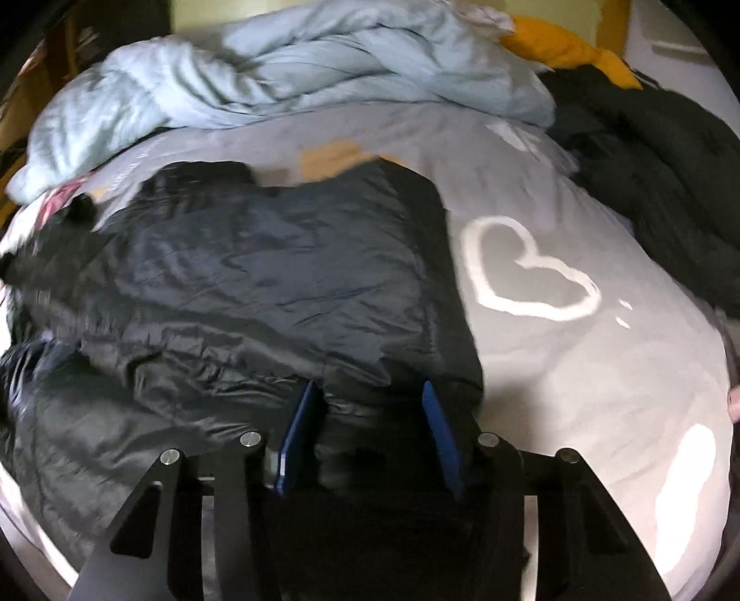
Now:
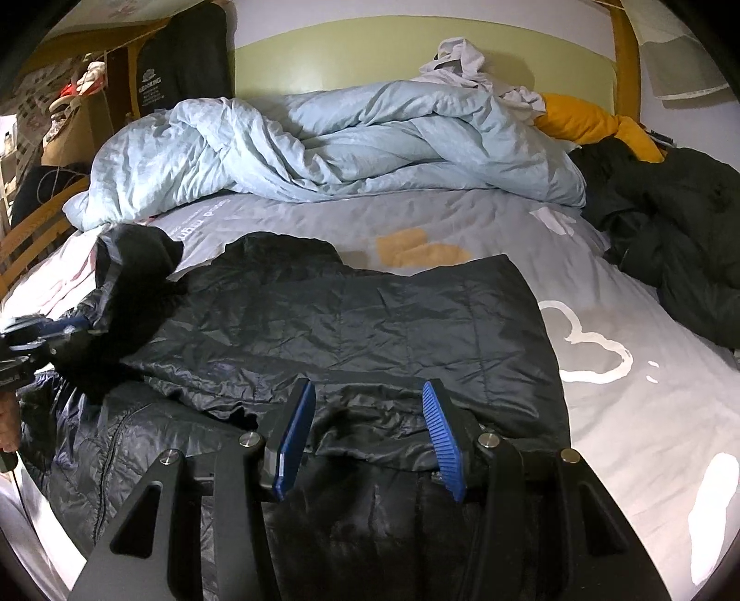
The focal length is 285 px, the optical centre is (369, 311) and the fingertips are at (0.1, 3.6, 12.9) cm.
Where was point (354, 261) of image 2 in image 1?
[271, 180]
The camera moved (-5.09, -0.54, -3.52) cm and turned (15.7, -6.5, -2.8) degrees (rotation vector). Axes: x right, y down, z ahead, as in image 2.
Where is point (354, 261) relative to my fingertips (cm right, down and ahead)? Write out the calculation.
In image 1: (271, 180)
Lens distortion: too large to triangulate
Estimated depth ≈ 37.0 cm
Right of the camera = (x - centre x) * depth / focal length = (354 - 369) * 37.0 / 285 = -1.9 cm
Down from the camera = (y - centre y) * depth / focal length = (261 - 311) * 37.0 / 285 = -6.5 cm
From the fingertips = (right, down, depth) - fingertips = (-1.9, -6.5, 37.0) - (0.1, 3.6, 12.9) = (-2.0, -10.1, 24.1) cm
Between the fingers? no
